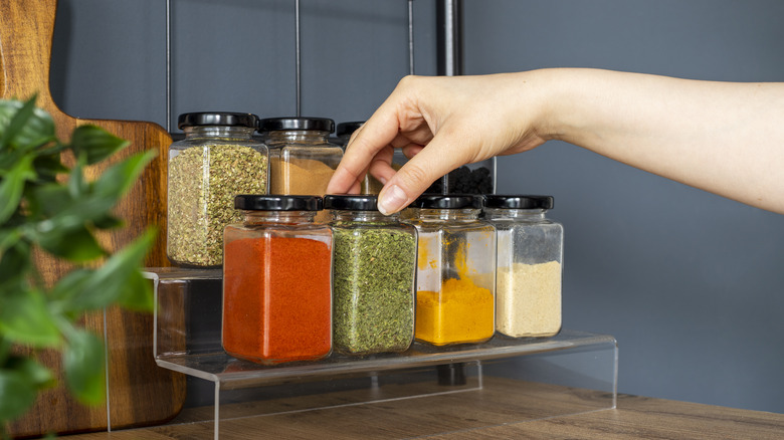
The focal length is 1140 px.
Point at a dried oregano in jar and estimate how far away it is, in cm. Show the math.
Location: (370, 277)
Edge pixels: (362, 197), (378, 352)
Apparent size = √((378 - 362)² + (352 - 197)²) = 156 px
True size ≈ 8.9 cm
Depth = focal length · true size / apparent size = 1140 · 8.9 / 156 = 65.0 cm
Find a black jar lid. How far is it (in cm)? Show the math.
Location: (277, 203)
Edge pixels: (234, 202), (323, 203)
Apparent size = √((323 - 234)² + (203 - 202)²) = 89 px
True size ≈ 4.7 cm
Depth = focal length · true size / apparent size = 1140 · 4.7 / 89 = 60.2 cm
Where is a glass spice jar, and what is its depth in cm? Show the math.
Location: (278, 281)
Edge pixels: (276, 362), (278, 197)
Apparent size = √((278 - 276)² + (362 - 197)²) = 165 px
True size ≈ 8.9 cm
Depth = focal length · true size / apparent size = 1140 · 8.9 / 165 = 61.5 cm
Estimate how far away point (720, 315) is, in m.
0.837
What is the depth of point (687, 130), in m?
0.628
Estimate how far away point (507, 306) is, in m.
0.729
